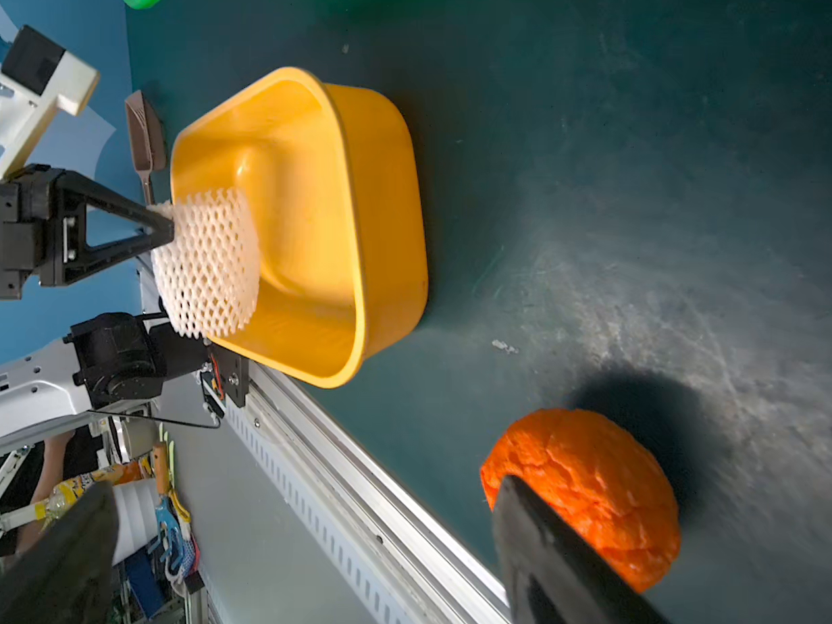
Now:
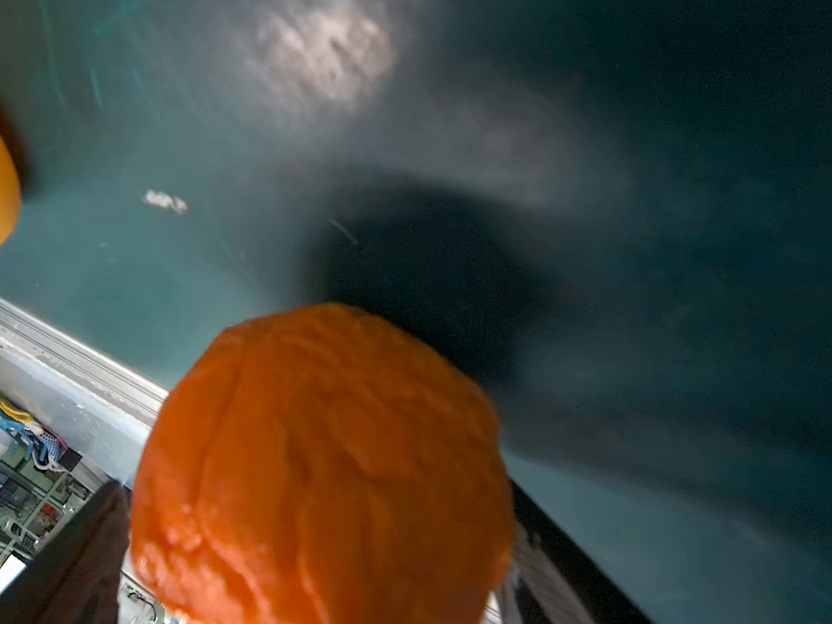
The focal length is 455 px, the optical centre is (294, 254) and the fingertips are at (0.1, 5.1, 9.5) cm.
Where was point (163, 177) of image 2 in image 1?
[507, 335]
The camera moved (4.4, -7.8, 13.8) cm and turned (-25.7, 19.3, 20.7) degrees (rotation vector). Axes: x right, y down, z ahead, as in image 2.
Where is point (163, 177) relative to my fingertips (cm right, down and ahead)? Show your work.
Match in image 1: (507, 335)
Lens distortion: small
With the camera's turn undone = (507, 335) rotated by (25.7, -19.3, -20.7) degrees = (324, 80)
Shift in x = 324 - 163 = 161 px
Pixels from centre = 324 - 294 = 30 px
Depth = (focal length * move right - pixels from centre * move ahead) / shift = (455 * 4.4 - 30 * 13.8) / 161 = (2002 - 414) / 161 = 1588 / 161 = 9.9 cm
Right of the camera = (x - centre x) * depth / focal length = (163 - 294) * 9.9 / 455 = -2.9 cm
Down from the camera = (y - centre y) * depth / focal length = (177 - 254) * 9.9 / 455 = -1.7 cm
Offset = (right, down, depth) - fingertips = (-2.9, -1.7, 9.9) - (0.1, 5.1, 9.5) = (-3.0, -6.8, 0.4) cm
Would the fingertips close on that exact spot? no
